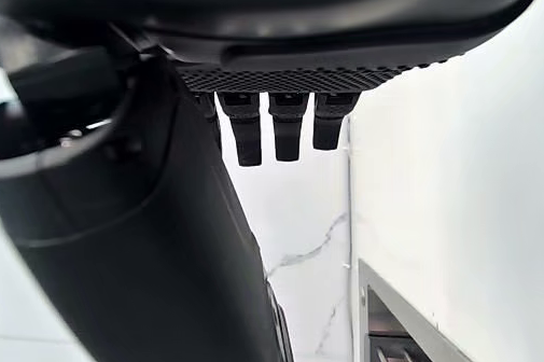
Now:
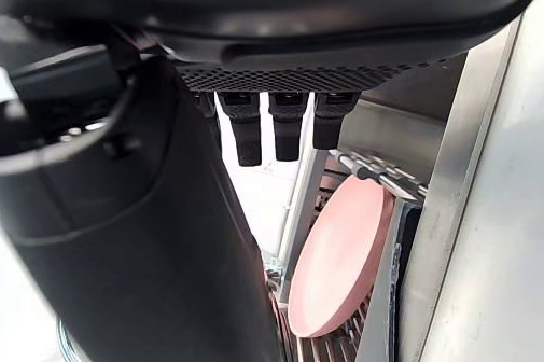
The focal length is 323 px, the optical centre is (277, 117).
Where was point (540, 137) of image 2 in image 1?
out of view
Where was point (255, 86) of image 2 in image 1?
on the gripper
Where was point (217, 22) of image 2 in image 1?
on the gripper
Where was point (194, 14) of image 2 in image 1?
on the gripper
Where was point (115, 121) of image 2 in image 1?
on the gripper
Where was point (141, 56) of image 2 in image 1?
on the gripper
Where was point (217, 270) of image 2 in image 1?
on the gripper
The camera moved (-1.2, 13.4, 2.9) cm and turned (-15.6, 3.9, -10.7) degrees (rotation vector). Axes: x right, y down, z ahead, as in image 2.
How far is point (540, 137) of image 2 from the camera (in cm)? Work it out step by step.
Same point in image 1: out of view, so can't triangulate
Depth by eye ≈ 10.1 cm
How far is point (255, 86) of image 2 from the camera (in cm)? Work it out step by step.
Same point in image 1: it moves with the camera, so can't triangulate
Depth by eye ≈ 10.3 cm
